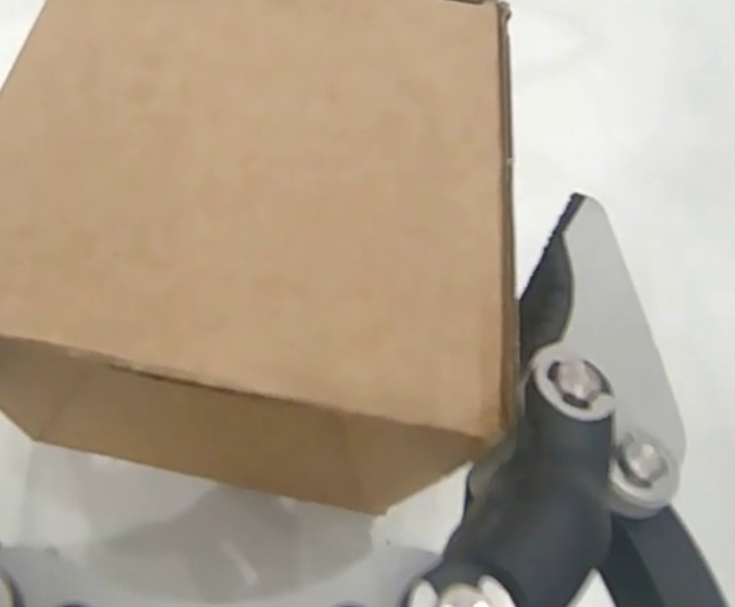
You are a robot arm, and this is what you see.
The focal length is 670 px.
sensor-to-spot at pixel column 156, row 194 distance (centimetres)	9.4
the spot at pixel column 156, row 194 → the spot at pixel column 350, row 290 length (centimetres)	3.1
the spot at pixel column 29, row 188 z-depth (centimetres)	9.1
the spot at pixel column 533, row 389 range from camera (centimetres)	9.1
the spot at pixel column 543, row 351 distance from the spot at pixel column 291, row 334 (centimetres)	3.2
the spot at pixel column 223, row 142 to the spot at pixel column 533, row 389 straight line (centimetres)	5.5
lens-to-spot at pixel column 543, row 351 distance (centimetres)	9.3
